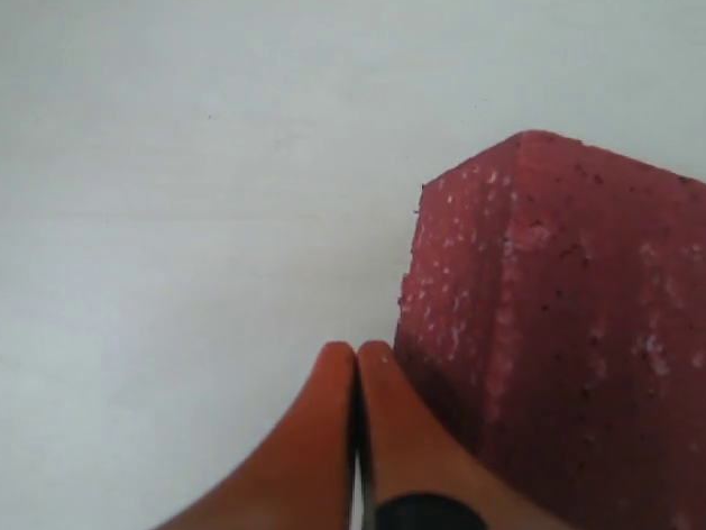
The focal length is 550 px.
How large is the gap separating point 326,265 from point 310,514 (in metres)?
0.15

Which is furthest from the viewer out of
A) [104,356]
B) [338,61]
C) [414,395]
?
[338,61]

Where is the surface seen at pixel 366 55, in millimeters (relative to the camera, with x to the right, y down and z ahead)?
(6, -86, 225)

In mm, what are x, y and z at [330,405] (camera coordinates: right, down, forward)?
(-4, 22, 90)

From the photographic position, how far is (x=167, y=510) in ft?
0.64

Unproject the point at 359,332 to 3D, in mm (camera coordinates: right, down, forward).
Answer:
(3, 26, 212)

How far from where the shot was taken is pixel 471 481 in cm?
6.9

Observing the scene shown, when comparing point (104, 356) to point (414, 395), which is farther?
point (104, 356)

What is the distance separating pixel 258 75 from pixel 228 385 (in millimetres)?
119

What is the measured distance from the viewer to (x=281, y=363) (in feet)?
0.67

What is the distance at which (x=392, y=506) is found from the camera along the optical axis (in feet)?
0.21

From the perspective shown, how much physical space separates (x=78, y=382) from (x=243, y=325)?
58 mm

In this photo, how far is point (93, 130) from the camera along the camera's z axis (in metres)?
0.20

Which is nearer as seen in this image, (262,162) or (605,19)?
(262,162)

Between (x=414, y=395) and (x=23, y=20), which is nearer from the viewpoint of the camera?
(x=414, y=395)

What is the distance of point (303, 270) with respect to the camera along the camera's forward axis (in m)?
0.21

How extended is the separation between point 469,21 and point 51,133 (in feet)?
0.57

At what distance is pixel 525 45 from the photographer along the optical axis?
0.24m

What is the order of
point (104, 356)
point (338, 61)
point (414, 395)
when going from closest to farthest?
point (414, 395) < point (104, 356) < point (338, 61)

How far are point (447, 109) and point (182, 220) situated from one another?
0.12 metres

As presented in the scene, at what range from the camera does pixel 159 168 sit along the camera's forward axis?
20.6 centimetres

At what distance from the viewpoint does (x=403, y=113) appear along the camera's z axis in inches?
8.85

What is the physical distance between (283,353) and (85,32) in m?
0.14
